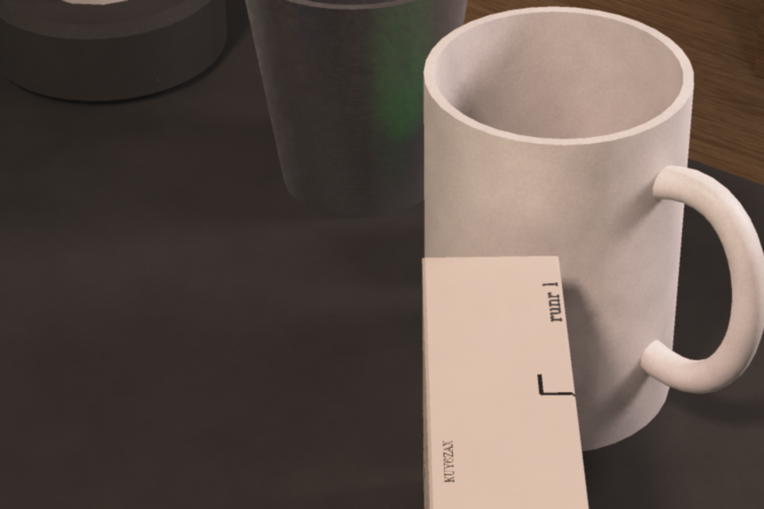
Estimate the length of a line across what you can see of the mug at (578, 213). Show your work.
Real size ≈ 13.3 cm
Edges: (500, 13), (656, 413)
Size in pixels = √((656 − 500)² + (413 − 13)²) = 429 px
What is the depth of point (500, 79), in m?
0.653
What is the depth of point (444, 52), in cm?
62.8
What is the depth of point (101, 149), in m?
0.791
